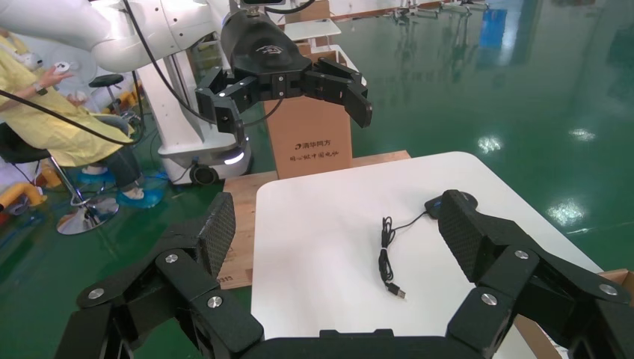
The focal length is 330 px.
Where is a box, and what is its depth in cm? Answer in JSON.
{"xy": [309, 123], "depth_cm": 126.2}
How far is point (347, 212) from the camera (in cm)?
62.8
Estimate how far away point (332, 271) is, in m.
0.524
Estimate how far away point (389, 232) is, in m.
0.568
